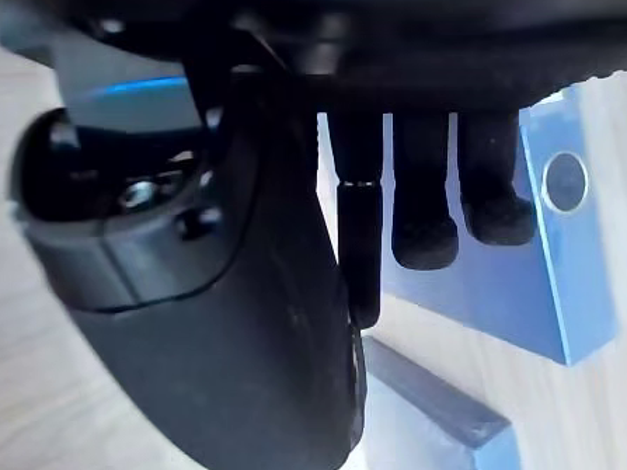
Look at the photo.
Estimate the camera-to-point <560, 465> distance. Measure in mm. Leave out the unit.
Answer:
287
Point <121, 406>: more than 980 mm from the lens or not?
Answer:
no
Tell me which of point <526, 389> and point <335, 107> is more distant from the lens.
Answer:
point <526, 389>
